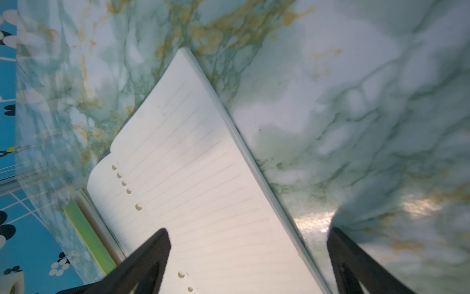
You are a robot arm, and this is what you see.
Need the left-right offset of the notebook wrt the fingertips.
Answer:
5.5 cm left.
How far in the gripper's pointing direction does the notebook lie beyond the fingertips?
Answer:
5.1 cm.
